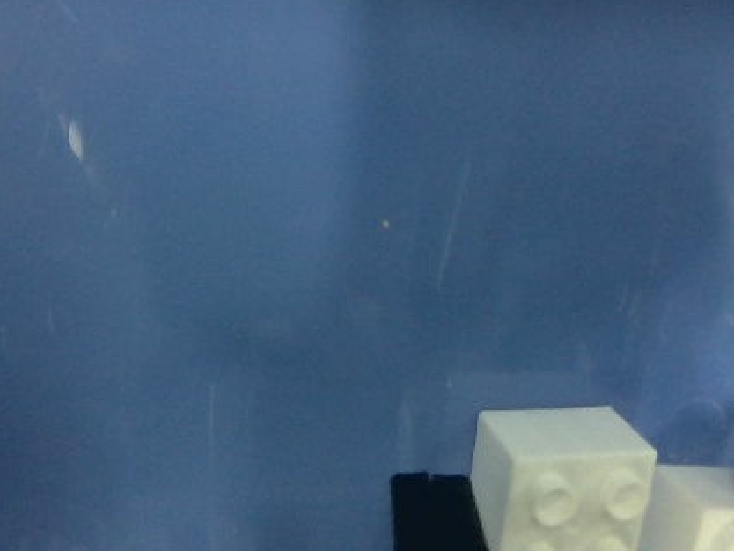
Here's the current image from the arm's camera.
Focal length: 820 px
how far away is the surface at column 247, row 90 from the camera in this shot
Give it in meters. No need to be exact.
~0.14 meters.
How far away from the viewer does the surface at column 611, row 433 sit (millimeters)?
~174 millimeters.
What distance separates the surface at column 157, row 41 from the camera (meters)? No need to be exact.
~0.14 meters.
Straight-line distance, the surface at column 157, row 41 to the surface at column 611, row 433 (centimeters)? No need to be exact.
~12 centimeters.
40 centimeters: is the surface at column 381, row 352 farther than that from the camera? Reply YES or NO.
NO.
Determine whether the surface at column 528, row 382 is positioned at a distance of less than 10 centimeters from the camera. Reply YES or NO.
NO.
